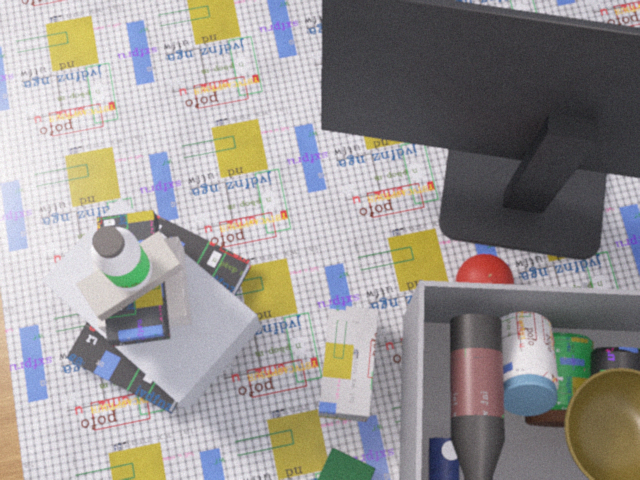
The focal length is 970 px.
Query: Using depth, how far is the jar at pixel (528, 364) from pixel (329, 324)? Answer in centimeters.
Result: Roughly 25.0 cm
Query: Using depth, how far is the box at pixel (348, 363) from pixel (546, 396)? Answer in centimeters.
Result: Roughly 24.1 cm
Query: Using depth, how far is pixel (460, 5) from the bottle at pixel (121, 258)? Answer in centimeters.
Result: Roughly 40.8 cm
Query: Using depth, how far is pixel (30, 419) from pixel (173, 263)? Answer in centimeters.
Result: Roughly 35.2 cm
